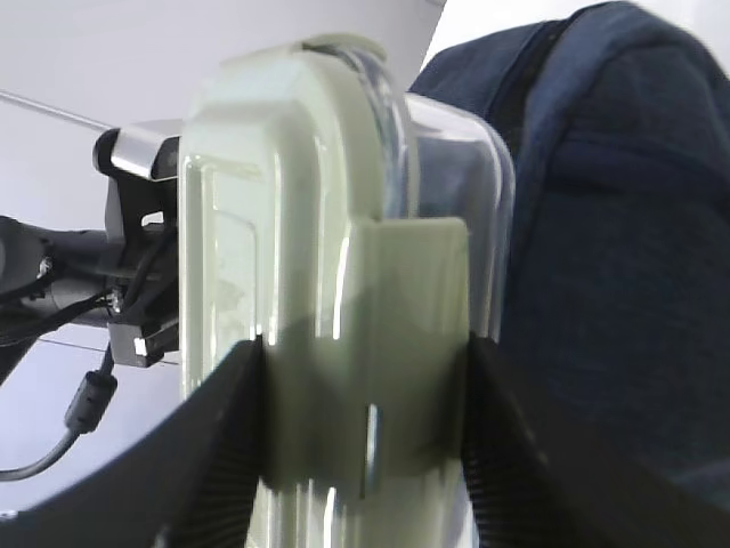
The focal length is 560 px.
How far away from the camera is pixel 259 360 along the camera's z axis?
104mm

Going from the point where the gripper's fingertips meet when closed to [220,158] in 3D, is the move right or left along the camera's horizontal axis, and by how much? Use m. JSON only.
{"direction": "left", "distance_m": 0.034}

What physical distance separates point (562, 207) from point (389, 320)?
4.62 inches

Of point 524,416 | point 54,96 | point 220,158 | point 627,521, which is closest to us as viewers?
point 627,521

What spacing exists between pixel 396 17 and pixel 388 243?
2.916 ft

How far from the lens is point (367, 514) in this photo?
0.345ft

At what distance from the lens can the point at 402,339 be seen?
0.329 ft

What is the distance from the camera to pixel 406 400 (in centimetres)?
10.2

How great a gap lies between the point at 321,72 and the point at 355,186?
0.078ft

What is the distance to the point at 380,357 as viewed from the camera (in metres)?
0.099

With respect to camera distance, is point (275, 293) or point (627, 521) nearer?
point (627, 521)

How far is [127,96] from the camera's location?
0.833 m

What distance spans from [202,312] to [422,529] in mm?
81

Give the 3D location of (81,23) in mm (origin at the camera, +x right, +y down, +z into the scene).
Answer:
(-403, -323, 795)

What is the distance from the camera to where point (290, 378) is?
106 mm

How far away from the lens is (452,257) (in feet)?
0.342

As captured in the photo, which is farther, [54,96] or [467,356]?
[54,96]

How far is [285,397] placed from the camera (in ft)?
0.351

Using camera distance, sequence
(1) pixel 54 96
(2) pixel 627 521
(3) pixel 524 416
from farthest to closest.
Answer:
(1) pixel 54 96, (3) pixel 524 416, (2) pixel 627 521

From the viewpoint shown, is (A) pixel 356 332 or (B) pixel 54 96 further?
(B) pixel 54 96

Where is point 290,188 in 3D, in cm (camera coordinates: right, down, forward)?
(-1.5, -1.2, 10.6)

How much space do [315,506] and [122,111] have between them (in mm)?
848

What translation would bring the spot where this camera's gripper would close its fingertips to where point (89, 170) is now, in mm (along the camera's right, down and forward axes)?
(-413, -148, 719)

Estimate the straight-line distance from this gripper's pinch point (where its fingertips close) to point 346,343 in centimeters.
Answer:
2.4

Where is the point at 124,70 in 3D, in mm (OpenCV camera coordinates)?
(-355, -267, 824)

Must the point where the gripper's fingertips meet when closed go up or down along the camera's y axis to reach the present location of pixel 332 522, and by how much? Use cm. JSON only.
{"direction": "down", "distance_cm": 2.5}

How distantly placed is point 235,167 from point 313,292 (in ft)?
0.134
